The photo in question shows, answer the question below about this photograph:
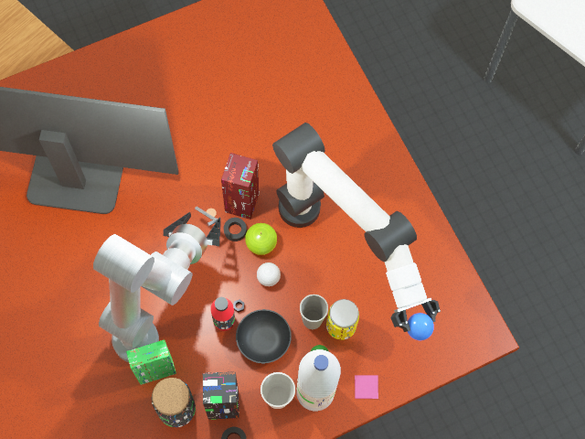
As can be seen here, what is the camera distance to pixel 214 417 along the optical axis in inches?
91.81

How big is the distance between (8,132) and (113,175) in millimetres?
308

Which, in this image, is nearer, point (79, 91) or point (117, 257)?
point (117, 257)

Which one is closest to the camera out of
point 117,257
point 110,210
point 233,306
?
point 117,257

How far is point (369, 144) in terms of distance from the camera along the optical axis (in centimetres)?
260.4

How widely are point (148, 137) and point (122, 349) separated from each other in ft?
1.636

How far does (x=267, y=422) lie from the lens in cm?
235.4

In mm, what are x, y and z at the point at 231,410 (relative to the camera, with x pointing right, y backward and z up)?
(-133, -2257, -418)

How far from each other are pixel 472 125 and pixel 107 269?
1709mm

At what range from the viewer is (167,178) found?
2562 mm

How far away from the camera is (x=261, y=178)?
256.6cm

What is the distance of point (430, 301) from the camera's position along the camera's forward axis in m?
2.239

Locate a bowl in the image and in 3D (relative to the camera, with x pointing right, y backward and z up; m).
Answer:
[263,336], at (-0.068, -2.421, -0.274)

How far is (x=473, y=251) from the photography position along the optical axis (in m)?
3.200

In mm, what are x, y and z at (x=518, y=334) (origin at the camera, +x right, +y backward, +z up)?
(683, -3109, -346)

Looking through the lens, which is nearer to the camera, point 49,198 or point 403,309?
point 403,309

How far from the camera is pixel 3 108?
2.220 meters

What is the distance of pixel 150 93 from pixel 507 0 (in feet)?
4.830
